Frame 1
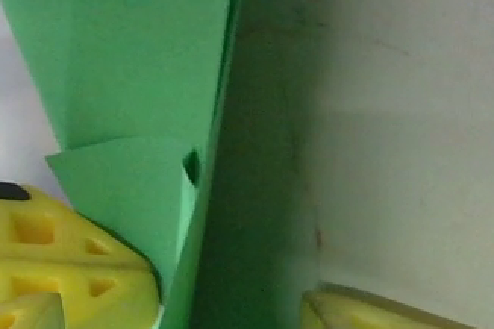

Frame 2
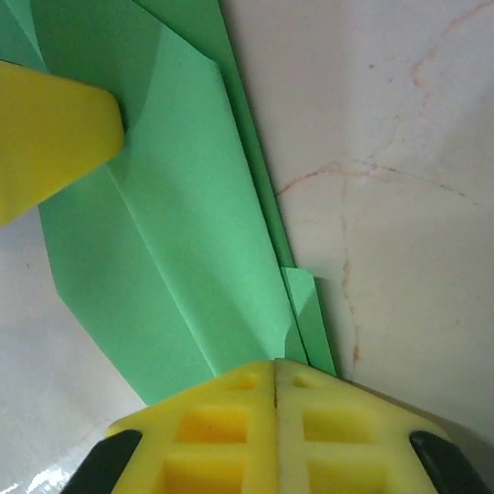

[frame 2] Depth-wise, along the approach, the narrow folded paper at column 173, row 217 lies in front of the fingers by 0.025 metres.
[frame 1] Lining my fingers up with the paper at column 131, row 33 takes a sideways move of 0.010 metres to the left.
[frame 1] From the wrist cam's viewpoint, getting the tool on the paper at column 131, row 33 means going up.
